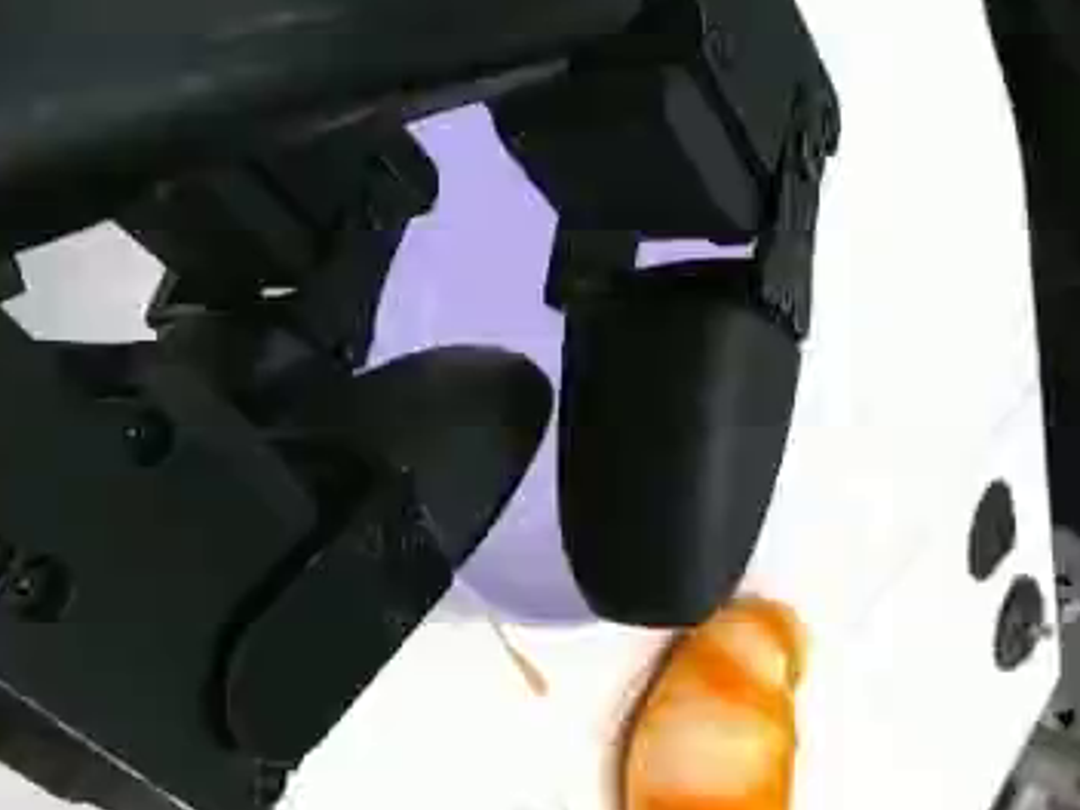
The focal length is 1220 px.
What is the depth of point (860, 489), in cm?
53.9
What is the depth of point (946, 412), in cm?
60.4
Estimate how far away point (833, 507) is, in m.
0.520
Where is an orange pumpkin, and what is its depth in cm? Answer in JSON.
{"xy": [716, 744], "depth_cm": 40.7}
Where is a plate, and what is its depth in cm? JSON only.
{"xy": [470, 250], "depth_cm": 33.3}
